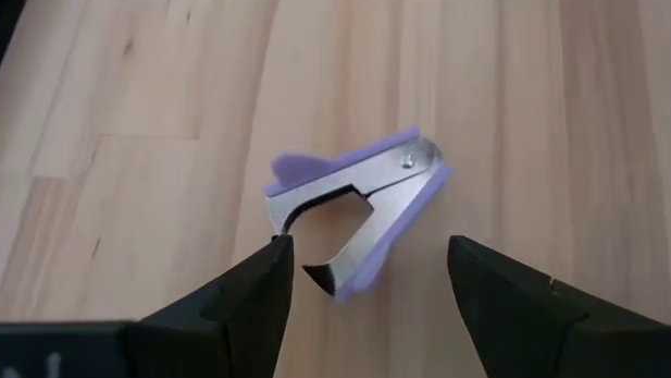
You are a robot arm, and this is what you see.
Input: I want to know how far the purple staple remover seen at (396, 200) is from the camera. Give it in centimetres. Number only.
Output: 10.8
Input: which of point (374, 45) and point (346, 256) does the camera see from farther away
Output: point (374, 45)
Input: How far from the camera would you say point (63, 200) is? Give it in centimetres. Number only.
Output: 14.2
Input: How far back from the lens is point (654, 228)? Give it in centimetres. Number only.
Output: 10.9
Input: From this vantage point, how far off is point (342, 25)? Give it in centimetres. Number only.
Output: 14.7
Input: How far are point (342, 25) and the purple staple remover seen at (396, 200) from each other? Give it in centimetres. Number only.
Output: 8.3
Input: Please tell me the depth of point (527, 88) as seen from the camera. Give it in centimetres. Number only.
Output: 12.8
Input: Estimate depth: point (554, 13). Give it in centimetres. Number only.
Output: 13.5
